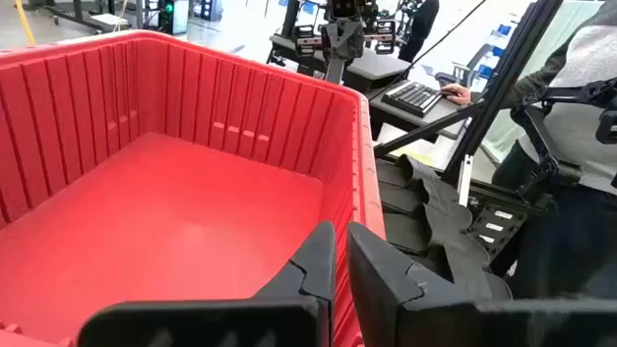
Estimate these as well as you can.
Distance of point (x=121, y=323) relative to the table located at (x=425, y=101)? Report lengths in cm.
roughly 130.3 centimeters
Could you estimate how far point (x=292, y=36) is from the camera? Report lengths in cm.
roughly 128.3 centimeters
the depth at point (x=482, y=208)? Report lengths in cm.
roughly 85.4 centimeters
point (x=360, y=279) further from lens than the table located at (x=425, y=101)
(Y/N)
N
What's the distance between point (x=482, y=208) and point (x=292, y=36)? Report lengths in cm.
roughly 94.2 centimeters
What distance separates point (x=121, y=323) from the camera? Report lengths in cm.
roughly 3.5 centimeters
